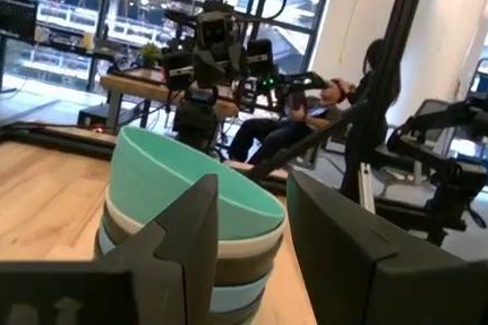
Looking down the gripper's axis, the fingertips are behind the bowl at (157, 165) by 11 centimetres.
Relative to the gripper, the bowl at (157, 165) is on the left.
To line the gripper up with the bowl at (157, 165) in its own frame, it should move 5 centimetres to the left and 5 centimetres down.
